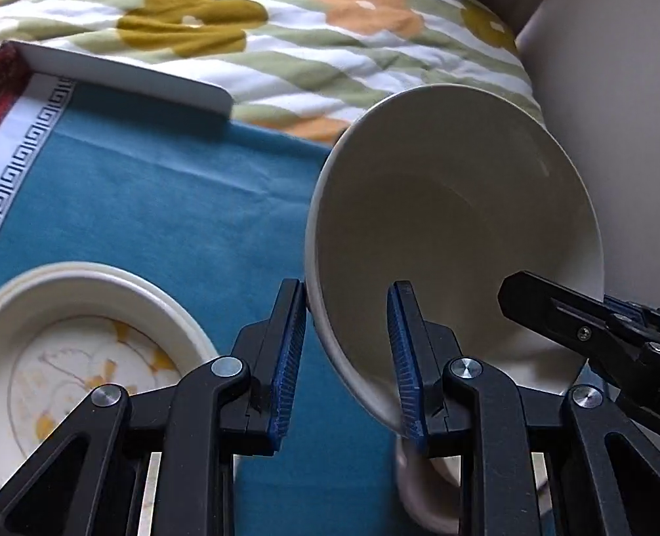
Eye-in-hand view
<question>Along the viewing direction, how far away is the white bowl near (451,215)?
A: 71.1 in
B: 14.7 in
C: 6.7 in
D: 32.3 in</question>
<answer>C</answer>
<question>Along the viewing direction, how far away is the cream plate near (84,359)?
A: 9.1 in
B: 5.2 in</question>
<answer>A</answer>
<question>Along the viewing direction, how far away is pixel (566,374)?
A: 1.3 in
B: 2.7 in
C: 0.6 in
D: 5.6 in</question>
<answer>D</answer>
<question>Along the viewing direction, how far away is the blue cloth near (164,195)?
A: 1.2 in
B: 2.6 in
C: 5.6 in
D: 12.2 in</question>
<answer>D</answer>
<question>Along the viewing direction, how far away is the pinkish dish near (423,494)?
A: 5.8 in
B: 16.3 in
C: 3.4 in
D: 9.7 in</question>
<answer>D</answer>
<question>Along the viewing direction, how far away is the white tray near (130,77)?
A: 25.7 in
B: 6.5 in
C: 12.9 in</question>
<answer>C</answer>
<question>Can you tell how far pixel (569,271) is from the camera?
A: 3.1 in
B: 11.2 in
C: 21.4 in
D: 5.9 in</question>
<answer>D</answer>
